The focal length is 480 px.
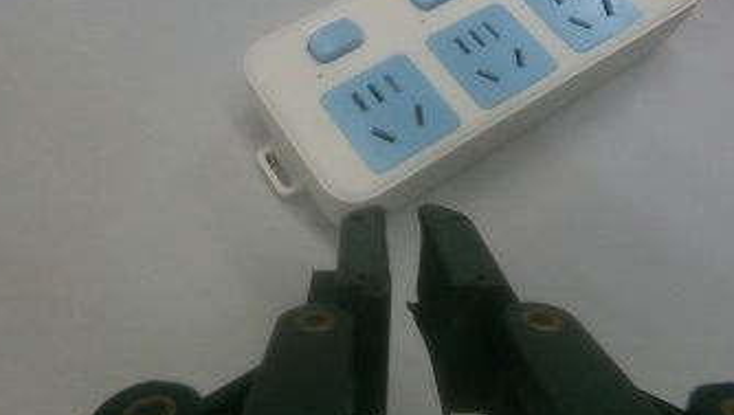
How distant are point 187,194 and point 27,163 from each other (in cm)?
6.2

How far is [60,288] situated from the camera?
15.9 centimetres

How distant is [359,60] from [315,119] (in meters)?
0.027

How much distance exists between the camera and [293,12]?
0.672ft

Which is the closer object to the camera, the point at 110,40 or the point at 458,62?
the point at 458,62

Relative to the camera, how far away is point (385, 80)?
15.9cm

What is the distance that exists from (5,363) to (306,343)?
5.52 inches

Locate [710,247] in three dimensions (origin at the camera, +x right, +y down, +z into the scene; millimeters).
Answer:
(124, 14, 173)

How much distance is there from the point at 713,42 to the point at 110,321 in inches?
10.34

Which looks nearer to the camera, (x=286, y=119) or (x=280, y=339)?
(x=280, y=339)

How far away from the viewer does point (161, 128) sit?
0.597ft

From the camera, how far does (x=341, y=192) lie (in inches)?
5.66

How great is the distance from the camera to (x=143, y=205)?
17.1cm

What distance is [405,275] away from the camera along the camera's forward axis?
0.542 feet

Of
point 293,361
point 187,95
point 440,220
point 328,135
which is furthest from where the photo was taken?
point 187,95

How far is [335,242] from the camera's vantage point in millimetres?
169

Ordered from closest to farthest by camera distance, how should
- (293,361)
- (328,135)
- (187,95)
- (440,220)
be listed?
(293,361) < (440,220) < (328,135) < (187,95)

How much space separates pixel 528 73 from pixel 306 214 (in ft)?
0.296

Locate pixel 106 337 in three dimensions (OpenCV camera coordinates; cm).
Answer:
(-8.5, 4.2, 15.4)

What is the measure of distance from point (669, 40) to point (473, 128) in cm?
11.9

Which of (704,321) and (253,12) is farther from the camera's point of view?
(253,12)

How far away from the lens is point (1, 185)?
0.561ft

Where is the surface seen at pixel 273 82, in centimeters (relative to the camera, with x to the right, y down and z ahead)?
(-3.1, -4.1, 15.7)
